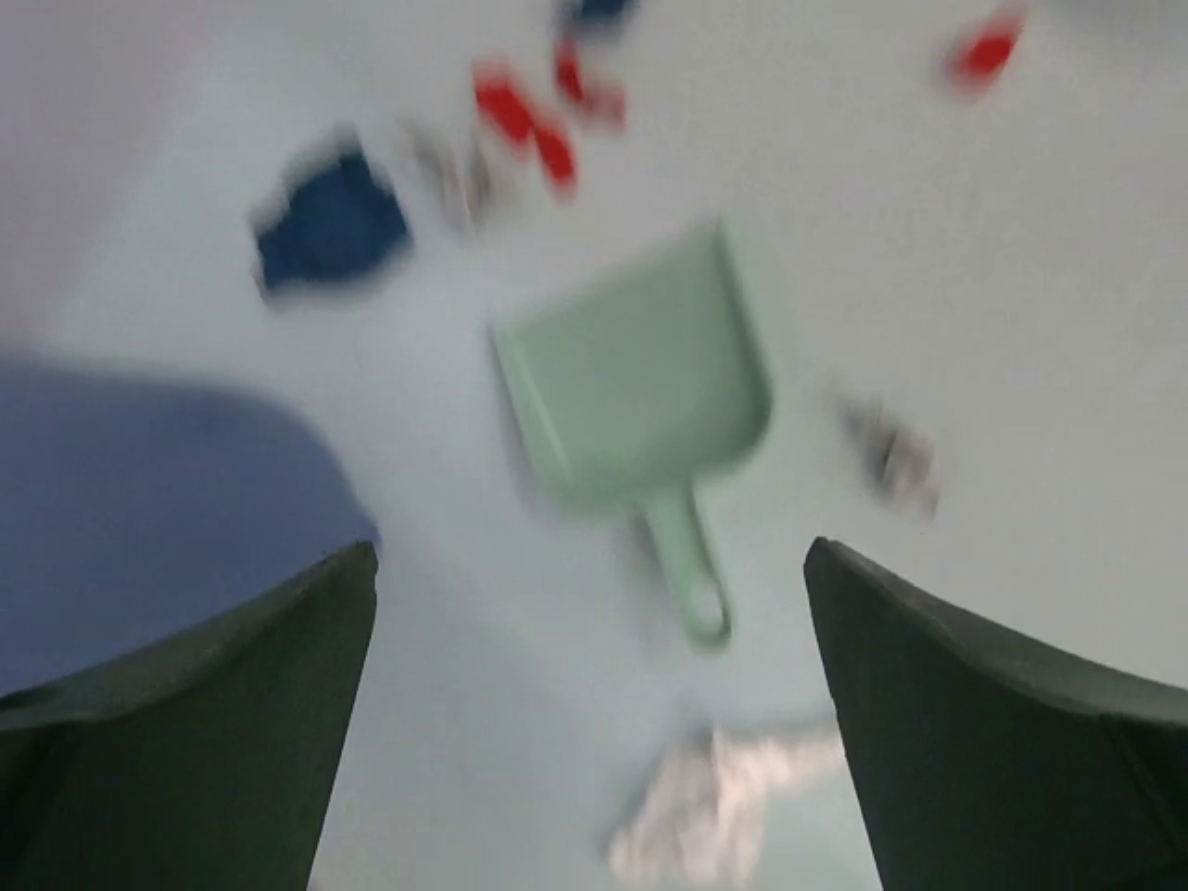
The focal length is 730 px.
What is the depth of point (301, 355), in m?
0.473
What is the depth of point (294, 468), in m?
0.406
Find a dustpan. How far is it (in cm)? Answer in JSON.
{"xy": [641, 381], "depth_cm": 39.7}
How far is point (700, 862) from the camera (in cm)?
38.0
